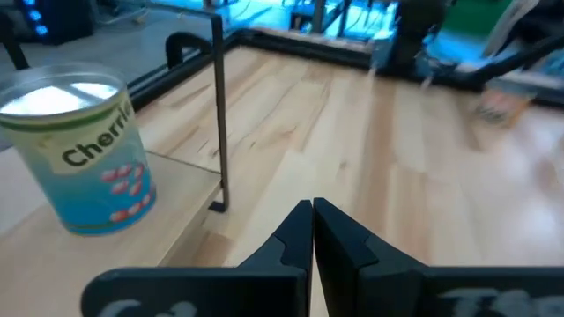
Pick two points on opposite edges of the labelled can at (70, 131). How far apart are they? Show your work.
Actual size ≈ 11.3 cm
Endpoints: (52, 66), (99, 234)
Apparent size = sqrt((99 - 52)^2 + (234 - 66)^2) = 174 px
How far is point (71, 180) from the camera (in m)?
0.170
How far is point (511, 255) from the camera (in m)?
0.272
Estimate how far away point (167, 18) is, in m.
3.447
